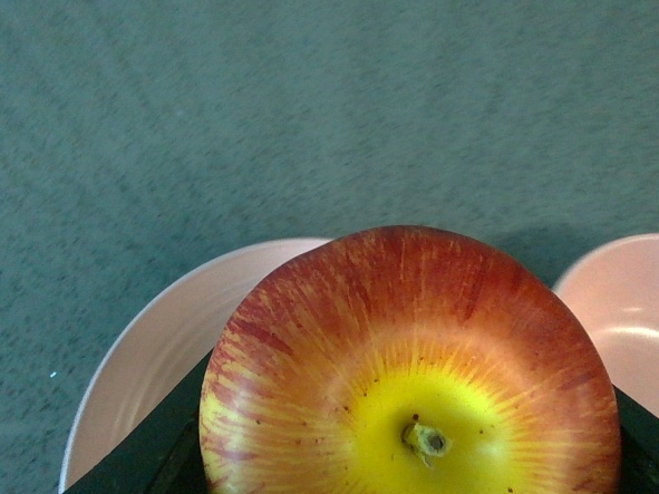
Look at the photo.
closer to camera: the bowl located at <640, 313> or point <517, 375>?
point <517, 375>
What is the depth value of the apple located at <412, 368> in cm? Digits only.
6.6
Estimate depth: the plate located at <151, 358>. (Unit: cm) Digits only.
21.4
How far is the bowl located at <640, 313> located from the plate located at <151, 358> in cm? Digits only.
25.2
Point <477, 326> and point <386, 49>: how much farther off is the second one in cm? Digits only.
26.9
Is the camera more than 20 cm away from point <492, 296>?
no
